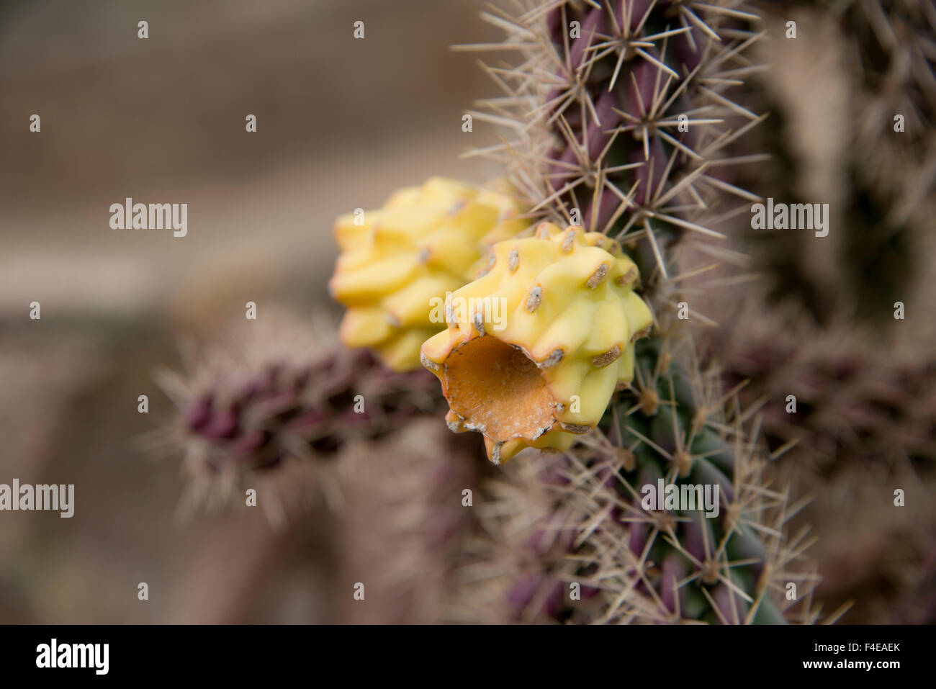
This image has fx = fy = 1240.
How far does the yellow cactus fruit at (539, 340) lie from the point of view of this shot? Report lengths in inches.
6.5 in
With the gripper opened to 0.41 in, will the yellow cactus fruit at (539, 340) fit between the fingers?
no
